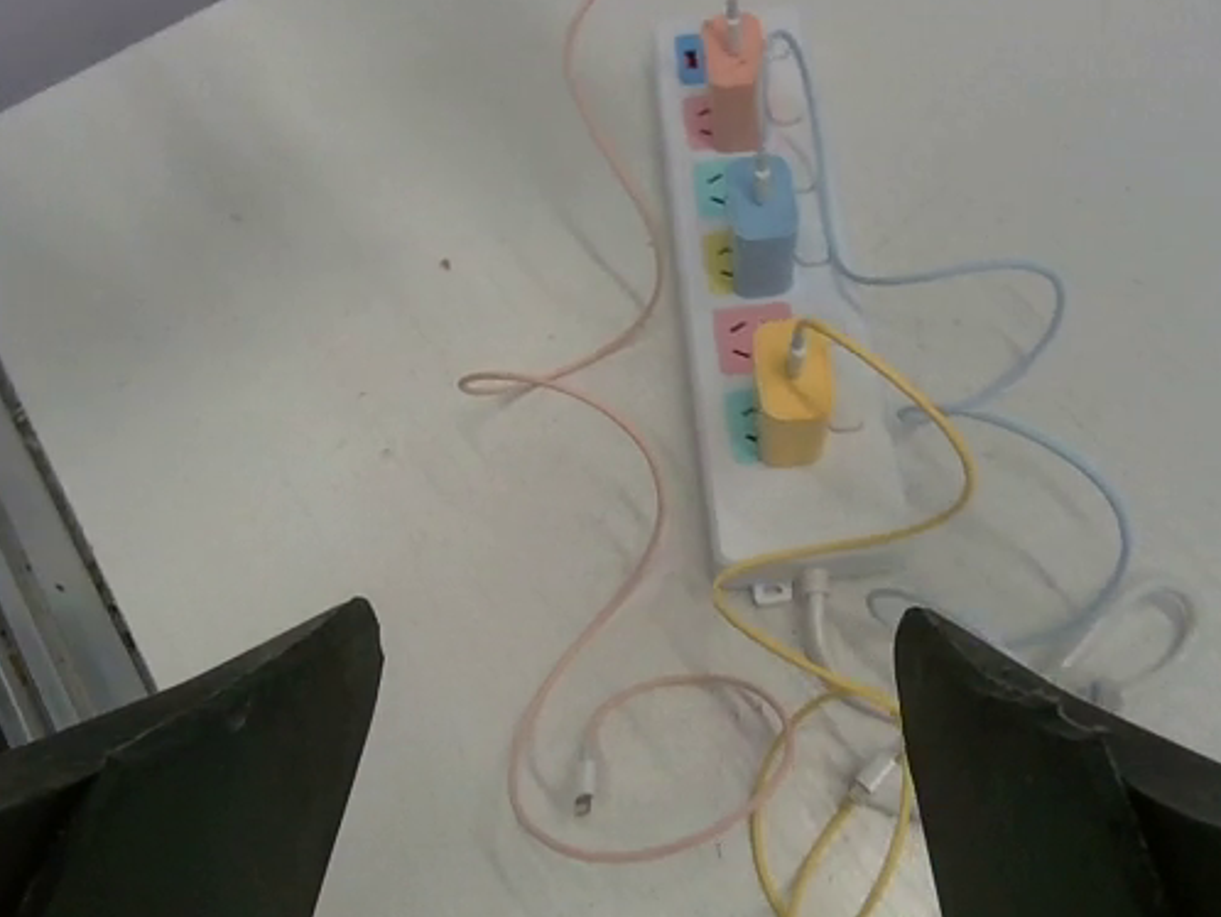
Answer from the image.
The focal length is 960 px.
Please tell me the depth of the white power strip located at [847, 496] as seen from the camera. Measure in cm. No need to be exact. 39 centimeters.
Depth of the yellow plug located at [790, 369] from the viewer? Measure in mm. 363 millimeters.
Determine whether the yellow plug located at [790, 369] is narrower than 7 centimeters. Yes.
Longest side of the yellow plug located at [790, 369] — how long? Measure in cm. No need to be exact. 6 centimeters.
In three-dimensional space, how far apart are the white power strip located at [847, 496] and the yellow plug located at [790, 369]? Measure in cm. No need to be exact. 6 centimeters.
